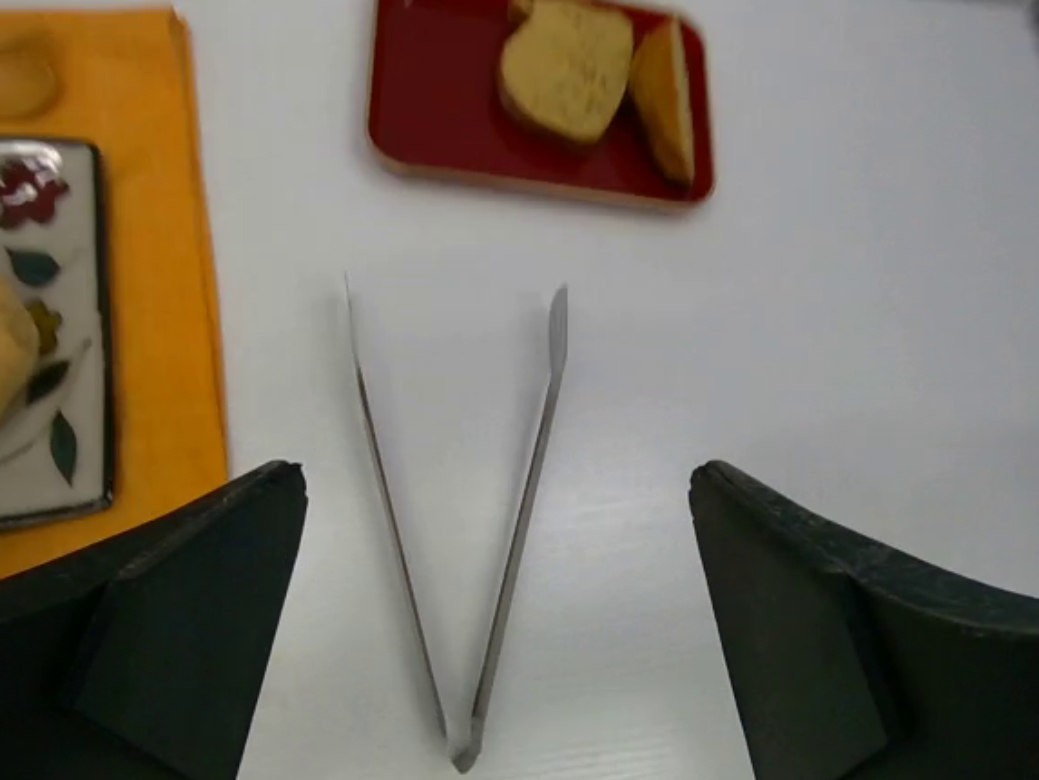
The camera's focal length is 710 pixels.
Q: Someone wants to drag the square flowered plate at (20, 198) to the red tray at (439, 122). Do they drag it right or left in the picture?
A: Right
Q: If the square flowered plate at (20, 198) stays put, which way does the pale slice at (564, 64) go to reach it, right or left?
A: Left
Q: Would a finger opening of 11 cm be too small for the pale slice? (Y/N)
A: N
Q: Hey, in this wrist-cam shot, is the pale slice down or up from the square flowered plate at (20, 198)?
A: Up
